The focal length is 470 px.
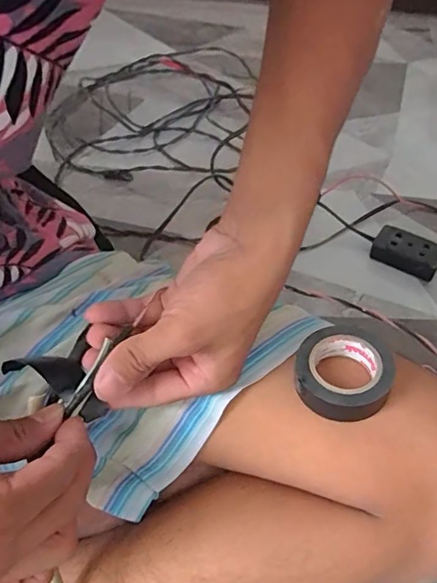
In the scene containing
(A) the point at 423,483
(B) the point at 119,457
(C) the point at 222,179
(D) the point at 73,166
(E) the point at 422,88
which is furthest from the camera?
(E) the point at 422,88

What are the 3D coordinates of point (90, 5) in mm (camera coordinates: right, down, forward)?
(-59, -132, 252)

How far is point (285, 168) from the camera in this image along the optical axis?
0.260 meters

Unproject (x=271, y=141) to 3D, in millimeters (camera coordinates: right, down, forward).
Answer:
(30, -81, 273)

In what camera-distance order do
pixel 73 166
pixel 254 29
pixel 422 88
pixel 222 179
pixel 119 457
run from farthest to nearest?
1. pixel 254 29
2. pixel 422 88
3. pixel 73 166
4. pixel 222 179
5. pixel 119 457

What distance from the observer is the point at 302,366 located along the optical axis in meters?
0.279

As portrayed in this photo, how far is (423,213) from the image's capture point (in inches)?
24.36

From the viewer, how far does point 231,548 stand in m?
0.259

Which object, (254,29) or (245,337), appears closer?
(245,337)

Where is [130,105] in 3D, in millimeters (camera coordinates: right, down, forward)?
(-139, -299, 848)

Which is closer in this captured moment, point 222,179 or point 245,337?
point 245,337

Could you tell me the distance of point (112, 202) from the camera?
652 mm

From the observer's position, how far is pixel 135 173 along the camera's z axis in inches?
26.83

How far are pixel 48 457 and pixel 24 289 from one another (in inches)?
5.88

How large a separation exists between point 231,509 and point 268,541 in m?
0.029

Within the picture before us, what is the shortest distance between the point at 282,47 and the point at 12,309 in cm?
22.3

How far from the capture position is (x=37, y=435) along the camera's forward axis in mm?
244

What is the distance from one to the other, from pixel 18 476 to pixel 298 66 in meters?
0.246

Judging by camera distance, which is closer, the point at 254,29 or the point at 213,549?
the point at 213,549

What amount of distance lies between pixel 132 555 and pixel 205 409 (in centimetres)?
9.6

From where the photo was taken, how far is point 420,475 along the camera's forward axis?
0.253 meters

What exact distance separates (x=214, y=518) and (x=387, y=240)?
394 millimetres

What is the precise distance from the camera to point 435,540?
250 millimetres
